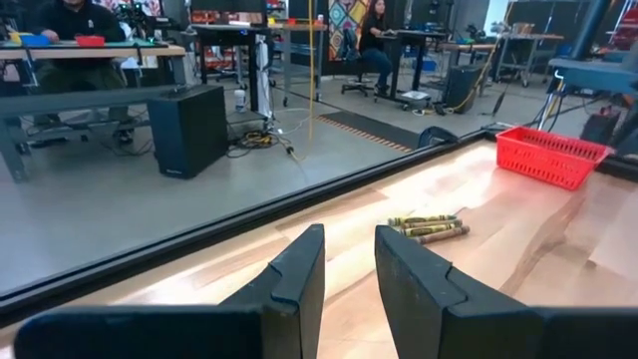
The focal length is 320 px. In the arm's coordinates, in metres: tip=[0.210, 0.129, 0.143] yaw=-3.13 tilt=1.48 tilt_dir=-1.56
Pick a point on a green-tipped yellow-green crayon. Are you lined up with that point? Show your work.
Green-tipped yellow-green crayon: pixel (417, 219)
Where the gripper would land if lowered vertically: below the image
Gap right in the image ≈ 0.115 m
Gap up in the image ≈ 0.253 m
Image right, in the arm's axes = (cos(yaw), sin(yaw)) = (cos(-3.13), sin(-3.13)) = (-1.000, -0.012)
Image up, in the arm's axes = (-sin(yaw), cos(yaw)) = (0.012, -1.000)
Move = gap right × image right + gap up × image up = 0.115 × (-1.000, -0.012) + 0.253 × (0.012, -1.000) = (-0.112, -0.254) m
Target = tip + move = (0.210, 0.129) + (-0.112, -0.254) = (0.098, -0.125) m
Distance to move = √((-0.112)² + (-0.254)²) = 0.278 m
Lined up (within 0.02 m)? 0.278 ≥ 0.02, so no
